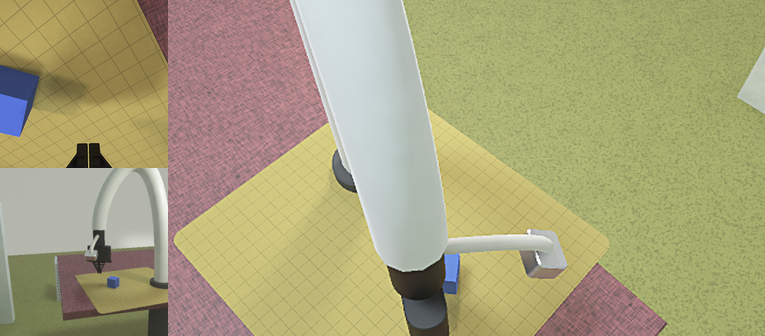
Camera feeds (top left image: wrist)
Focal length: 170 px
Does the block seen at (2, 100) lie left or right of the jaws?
That's left.
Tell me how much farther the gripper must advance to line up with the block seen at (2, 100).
About 0.6 centimetres along the axis.
